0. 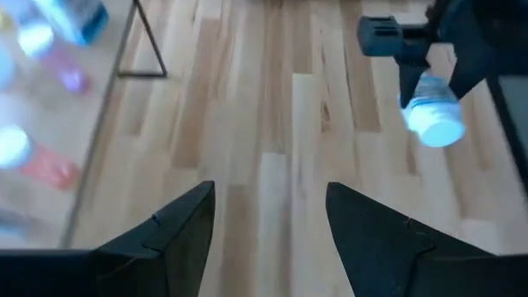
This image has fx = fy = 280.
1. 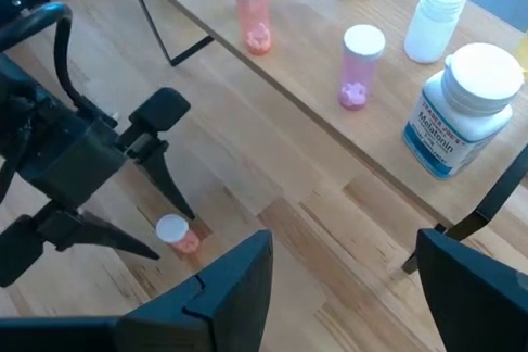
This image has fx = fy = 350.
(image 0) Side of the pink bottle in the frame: left.
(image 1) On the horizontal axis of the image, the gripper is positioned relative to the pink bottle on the left.
